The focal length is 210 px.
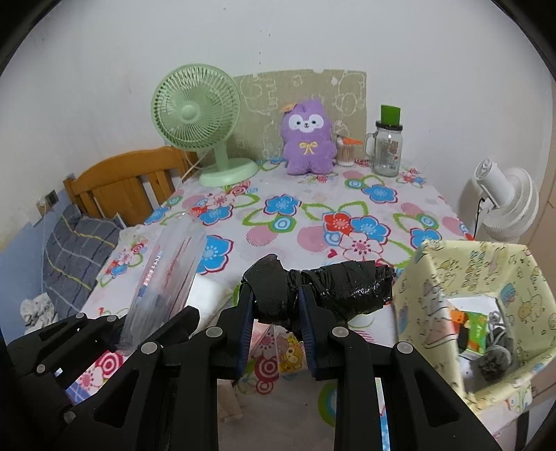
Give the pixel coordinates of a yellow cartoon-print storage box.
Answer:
[486,277]

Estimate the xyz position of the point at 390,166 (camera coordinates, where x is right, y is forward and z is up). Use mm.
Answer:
(288, 463, 182)

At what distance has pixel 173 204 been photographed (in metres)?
0.49

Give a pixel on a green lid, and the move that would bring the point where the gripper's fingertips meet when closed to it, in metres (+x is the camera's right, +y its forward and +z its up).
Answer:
[391, 116], offset (0.273, 0.268, 0.329)

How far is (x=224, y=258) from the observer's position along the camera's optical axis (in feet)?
1.05

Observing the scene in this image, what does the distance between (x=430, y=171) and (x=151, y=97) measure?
3.271ft

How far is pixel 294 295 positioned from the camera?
0.12 metres

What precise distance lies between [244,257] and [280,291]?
8.17 inches

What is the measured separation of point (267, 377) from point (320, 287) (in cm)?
12.7

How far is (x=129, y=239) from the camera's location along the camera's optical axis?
389 millimetres

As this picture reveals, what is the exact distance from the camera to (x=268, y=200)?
0.44 meters

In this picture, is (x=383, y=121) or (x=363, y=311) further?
(x=383, y=121)

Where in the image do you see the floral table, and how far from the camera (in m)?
[312, 215], 0.376 m

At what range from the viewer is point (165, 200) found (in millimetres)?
767

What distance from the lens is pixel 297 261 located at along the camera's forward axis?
29.9 centimetres

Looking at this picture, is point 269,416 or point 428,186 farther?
point 428,186

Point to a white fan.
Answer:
(504,204)

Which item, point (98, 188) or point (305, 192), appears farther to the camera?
point (98, 188)

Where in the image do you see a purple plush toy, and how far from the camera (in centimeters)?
[307,137], 48.4 centimeters

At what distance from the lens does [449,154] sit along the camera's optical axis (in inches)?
20.24

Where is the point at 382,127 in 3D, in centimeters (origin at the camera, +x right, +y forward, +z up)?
(25.6, 42.0, 26.8)

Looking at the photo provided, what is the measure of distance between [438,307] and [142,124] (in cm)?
90.0

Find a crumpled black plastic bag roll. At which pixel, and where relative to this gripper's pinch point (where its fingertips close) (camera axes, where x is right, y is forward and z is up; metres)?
(323,291), offset (0.027, -0.008, 0.005)
